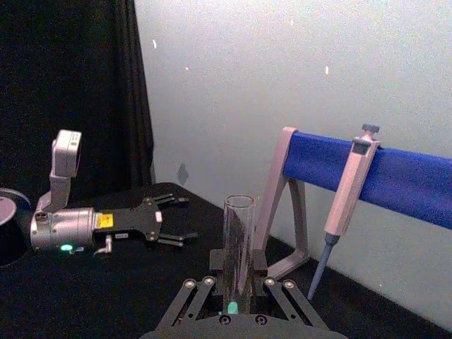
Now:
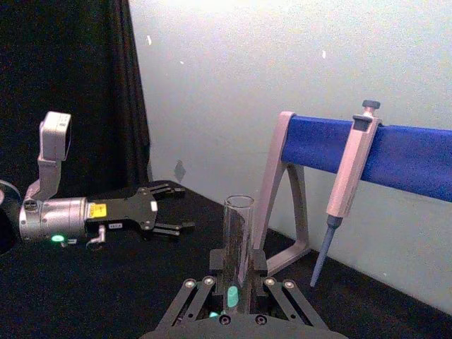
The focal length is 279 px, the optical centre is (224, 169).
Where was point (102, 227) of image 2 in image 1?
[108, 237]
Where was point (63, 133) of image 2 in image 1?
[74, 151]
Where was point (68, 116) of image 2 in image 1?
[79, 134]
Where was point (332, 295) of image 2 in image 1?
[329, 305]
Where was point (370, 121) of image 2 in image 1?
[369, 145]
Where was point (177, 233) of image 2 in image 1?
[181, 244]
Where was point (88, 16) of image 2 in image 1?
[95, 19]
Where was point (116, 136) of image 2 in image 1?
[120, 138]
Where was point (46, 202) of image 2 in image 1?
[56, 213]
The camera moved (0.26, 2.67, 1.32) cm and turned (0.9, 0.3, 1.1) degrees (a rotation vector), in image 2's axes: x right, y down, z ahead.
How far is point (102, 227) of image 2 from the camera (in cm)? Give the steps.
In image 1: (108, 237)
Lens distortion: small
Without the rotation = (108, 237) rotated by (-0.9, -0.3, -1.1) degrees = (107, 244)
Shift in y = 244 - 227 = 17 px
Pixels from centre = 244 - 169 = 75 px
Depth = (focal length · move down - pixels from centre · move ahead) / shift = (279 · 2.67 - 75 · 1.32) / 17 = (744.93 - 99) / 17 = 645.93 / 17 = 38.0 cm
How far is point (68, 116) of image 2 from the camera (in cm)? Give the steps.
In image 1: (79, 134)
Lens distortion: small
Without the rotation = (79, 134) rotated by (-0.9, -0.3, -1.1) degrees = (77, 141)
Shift in y = 141 - 116 = 25 px
Pixels from centre = 141 - 169 = -28 px
Depth = (focal length · move down - pixels from centre · move ahead) / shift = (279 · 2.67 - (-28) · 1.32) / 25 = (744.93 - (-36.96)) / 25 = 781.89 / 25 = 31.3 cm
